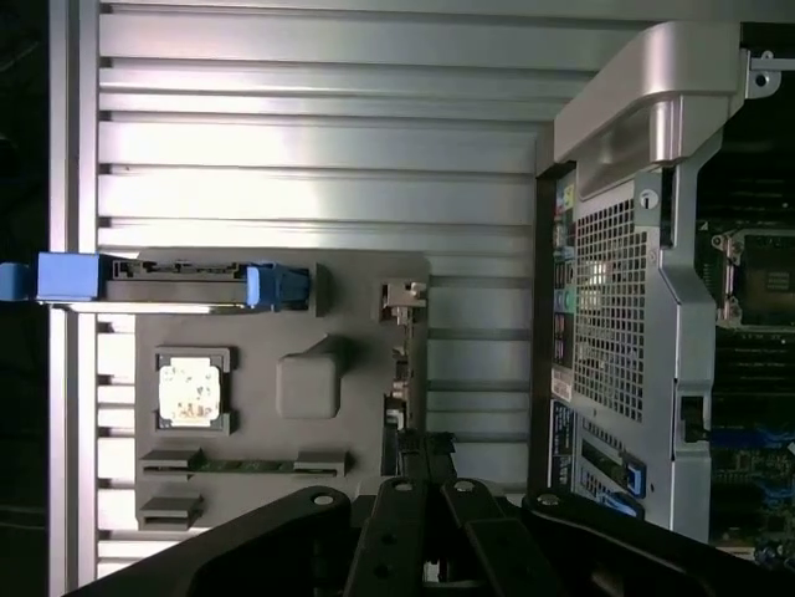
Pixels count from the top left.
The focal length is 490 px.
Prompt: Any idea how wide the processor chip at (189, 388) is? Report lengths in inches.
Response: 1.7

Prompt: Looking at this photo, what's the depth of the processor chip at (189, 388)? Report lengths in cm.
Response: 35.0

